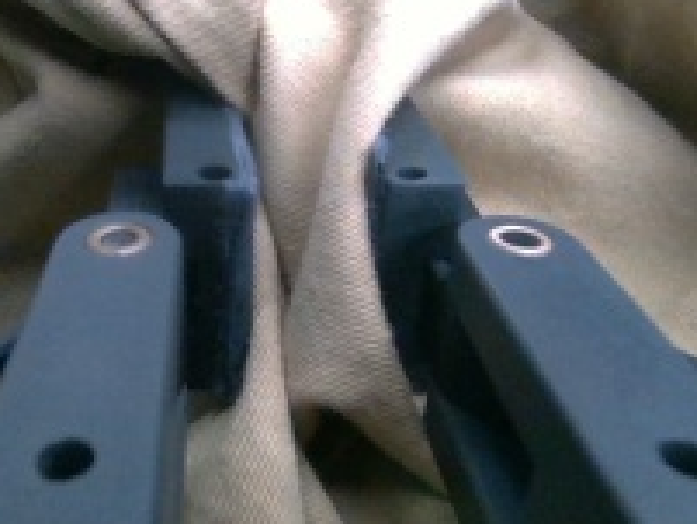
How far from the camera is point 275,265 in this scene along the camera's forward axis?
9.7 centimetres

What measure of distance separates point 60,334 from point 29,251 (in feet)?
0.186

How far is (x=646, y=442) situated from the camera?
60 millimetres

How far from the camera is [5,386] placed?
5.8 cm

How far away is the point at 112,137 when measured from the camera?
0.341 feet

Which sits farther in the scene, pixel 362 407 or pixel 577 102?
pixel 577 102

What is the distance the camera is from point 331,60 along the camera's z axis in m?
0.103

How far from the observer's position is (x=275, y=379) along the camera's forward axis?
0.090 meters

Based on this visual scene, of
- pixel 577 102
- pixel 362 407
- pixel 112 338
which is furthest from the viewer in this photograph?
pixel 577 102

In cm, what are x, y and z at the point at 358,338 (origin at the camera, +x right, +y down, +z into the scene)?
(0.1, 0.9, 9.0)

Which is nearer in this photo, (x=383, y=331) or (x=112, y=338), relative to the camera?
(x=112, y=338)

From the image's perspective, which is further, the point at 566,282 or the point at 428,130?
the point at 428,130

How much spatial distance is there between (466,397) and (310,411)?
18mm

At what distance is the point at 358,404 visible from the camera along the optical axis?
9.0 centimetres

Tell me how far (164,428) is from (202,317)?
0.032 m

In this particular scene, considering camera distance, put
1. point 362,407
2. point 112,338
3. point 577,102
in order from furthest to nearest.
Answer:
1. point 577,102
2. point 362,407
3. point 112,338

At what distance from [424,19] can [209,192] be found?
0.044 meters

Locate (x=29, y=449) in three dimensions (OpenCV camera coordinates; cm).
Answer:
(-2.3, 1.4, 5.3)

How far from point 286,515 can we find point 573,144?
75mm

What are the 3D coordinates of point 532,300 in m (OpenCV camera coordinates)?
(0.017, 0.003, 0.075)

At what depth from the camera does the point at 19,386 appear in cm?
5.8

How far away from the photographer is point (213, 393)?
9.0cm
